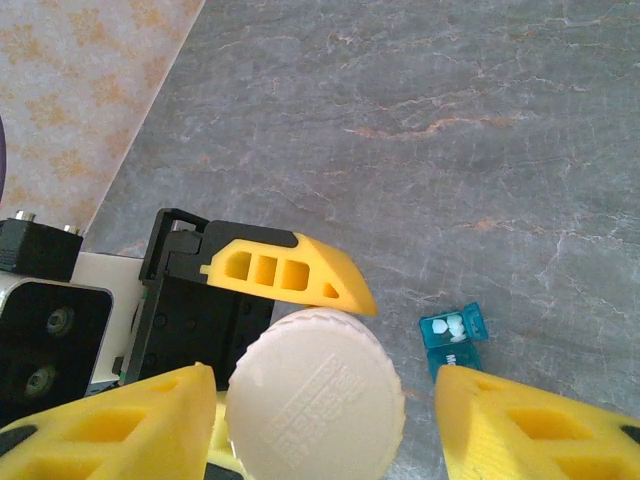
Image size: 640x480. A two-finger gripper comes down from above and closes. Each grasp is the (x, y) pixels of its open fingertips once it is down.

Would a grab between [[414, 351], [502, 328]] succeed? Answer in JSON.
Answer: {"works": true}

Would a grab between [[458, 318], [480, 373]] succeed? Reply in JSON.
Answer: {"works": false, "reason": "slips"}

